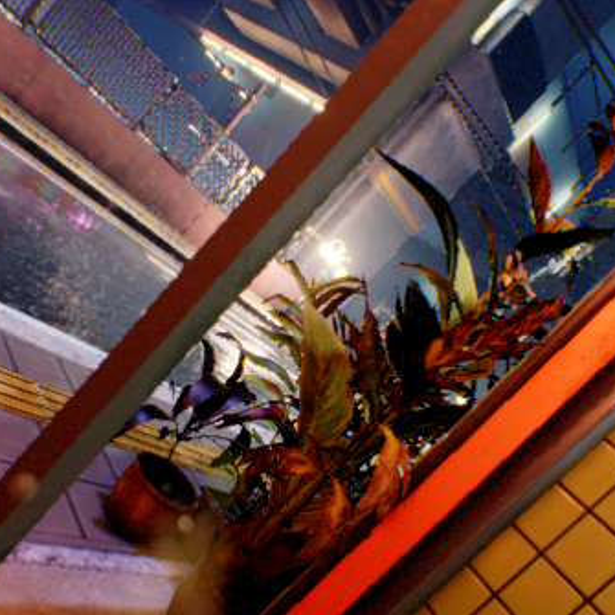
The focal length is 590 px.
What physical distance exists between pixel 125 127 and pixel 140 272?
4.73 m

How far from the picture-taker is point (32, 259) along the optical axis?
4.94 meters

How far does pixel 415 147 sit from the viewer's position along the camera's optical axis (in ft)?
61.0

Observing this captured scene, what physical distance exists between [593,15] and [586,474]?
21.9 metres

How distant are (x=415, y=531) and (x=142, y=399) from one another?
3.51ft

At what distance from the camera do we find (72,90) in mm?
10588

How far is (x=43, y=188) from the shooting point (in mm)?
7650

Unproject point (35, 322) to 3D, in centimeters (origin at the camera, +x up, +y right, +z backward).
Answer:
(-12, -186, -391)

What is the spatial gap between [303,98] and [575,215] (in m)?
13.0

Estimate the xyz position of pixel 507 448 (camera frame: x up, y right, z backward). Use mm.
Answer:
(-373, 512, -1517)

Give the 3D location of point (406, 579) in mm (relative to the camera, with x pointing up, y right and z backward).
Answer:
(-736, 264, -1519)

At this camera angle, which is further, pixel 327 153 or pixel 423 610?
pixel 423 610

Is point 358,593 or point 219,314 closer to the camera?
point 219,314

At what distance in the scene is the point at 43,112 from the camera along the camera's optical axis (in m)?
10.5

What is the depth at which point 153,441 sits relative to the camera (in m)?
3.19

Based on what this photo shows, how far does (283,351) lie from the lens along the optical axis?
1254 cm

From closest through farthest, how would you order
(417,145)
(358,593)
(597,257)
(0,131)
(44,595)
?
(358,593) → (44,595) → (0,131) → (417,145) → (597,257)

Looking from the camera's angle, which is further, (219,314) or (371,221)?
(371,221)

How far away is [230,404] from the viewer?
246cm

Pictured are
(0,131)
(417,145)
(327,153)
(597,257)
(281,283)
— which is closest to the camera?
(327,153)

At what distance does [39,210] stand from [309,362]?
5.50 m

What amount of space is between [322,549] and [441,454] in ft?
1.45

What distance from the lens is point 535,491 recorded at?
155 cm
